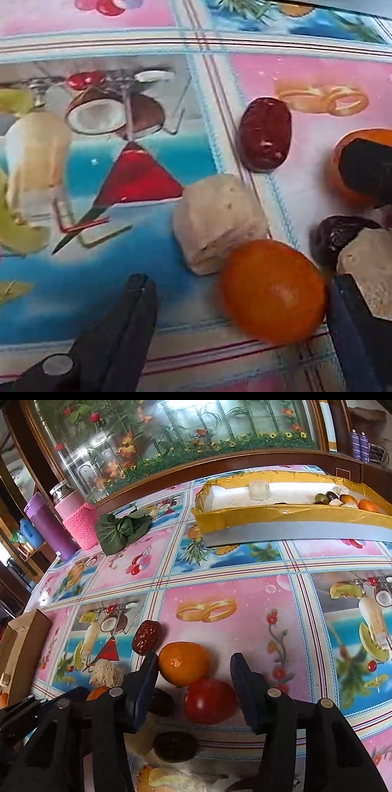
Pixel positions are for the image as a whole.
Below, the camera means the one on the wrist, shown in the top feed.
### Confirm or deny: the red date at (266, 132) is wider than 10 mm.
yep

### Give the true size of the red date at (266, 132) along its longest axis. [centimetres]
3.1 cm

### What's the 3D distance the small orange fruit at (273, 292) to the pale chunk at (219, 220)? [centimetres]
2.7 cm

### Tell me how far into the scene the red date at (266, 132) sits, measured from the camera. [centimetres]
15.9 cm

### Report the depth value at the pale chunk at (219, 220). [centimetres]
12.1 cm

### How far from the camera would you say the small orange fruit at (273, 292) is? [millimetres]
107 mm

